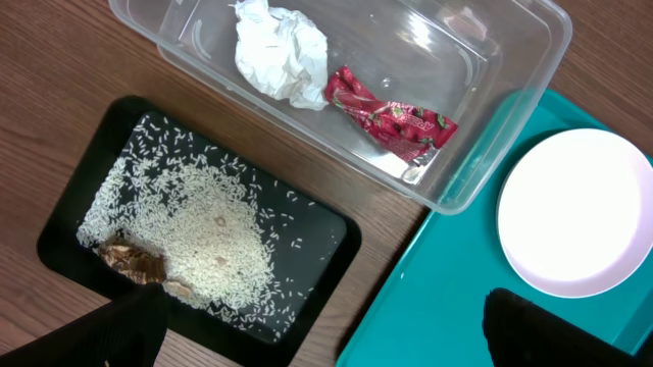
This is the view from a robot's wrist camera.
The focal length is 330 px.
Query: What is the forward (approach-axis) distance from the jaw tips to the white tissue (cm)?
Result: approximately 26.1 centimetres
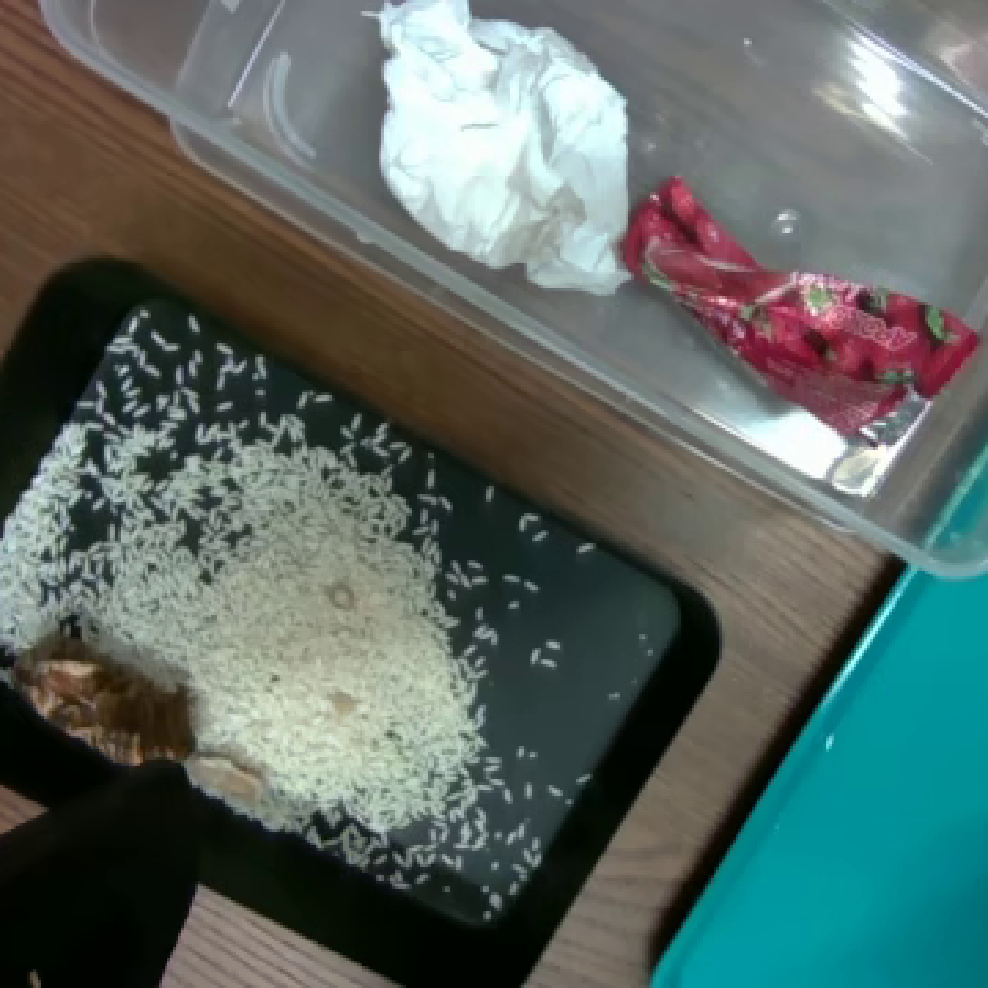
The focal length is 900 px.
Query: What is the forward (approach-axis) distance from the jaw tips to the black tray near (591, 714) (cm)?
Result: approximately 21.7 centimetres
